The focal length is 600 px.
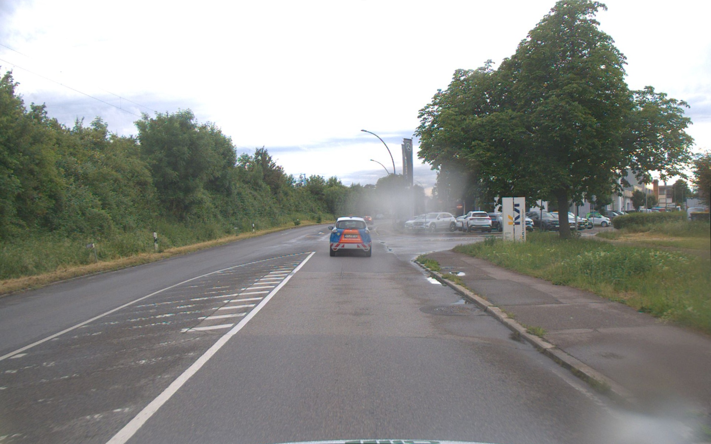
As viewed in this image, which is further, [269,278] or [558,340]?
[269,278]

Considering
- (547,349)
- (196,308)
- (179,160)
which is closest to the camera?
(547,349)

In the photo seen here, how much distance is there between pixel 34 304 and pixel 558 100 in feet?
66.4

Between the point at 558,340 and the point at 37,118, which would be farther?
the point at 37,118

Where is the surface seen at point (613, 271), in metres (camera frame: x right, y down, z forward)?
(5.39, 1.07, 12.78)

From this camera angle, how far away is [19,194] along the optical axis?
21.9 m

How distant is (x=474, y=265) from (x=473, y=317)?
347 inches

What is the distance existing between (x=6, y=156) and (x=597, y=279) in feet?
71.5

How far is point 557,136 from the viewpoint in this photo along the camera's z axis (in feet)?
78.4

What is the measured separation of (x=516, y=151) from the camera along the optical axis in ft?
90.8

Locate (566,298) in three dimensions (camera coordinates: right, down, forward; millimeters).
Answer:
(3579, 1334, 10460)

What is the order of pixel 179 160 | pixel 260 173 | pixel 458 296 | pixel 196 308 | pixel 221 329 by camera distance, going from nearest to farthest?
pixel 221 329 < pixel 196 308 < pixel 458 296 < pixel 179 160 < pixel 260 173

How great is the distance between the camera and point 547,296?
35.1ft

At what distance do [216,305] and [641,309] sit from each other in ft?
22.6

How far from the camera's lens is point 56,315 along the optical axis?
10129 millimetres

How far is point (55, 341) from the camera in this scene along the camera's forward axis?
7.60 m

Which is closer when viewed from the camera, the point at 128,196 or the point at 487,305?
the point at 487,305

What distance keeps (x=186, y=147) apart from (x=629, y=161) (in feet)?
89.2

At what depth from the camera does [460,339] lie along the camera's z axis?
7.57 metres

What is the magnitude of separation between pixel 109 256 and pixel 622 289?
66.5 ft

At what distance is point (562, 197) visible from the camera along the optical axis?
27625 millimetres

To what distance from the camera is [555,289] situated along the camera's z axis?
11663mm

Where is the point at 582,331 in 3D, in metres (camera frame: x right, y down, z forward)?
(2.87, 1.40, 7.75)
